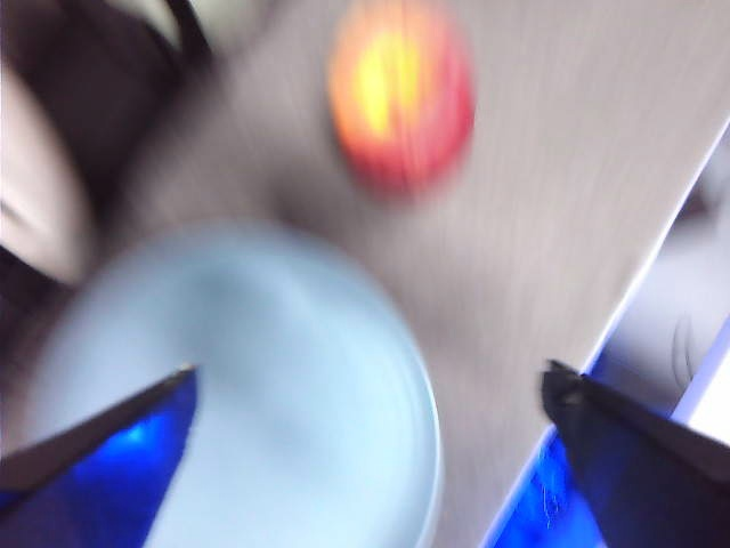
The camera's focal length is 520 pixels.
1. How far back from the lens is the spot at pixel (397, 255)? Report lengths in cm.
Estimated at 29.7 cm.
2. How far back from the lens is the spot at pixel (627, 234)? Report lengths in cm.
Estimated at 28.7 cm.
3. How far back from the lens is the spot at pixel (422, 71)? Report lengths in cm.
Estimated at 25.0 cm.
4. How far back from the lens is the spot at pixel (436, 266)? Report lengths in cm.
Estimated at 29.4 cm.
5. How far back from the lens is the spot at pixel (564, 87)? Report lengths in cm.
Estimated at 30.7 cm.
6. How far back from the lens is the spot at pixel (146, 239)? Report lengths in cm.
Estimated at 31.6 cm.
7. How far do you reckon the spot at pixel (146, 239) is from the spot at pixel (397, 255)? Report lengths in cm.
I get 15.3 cm.
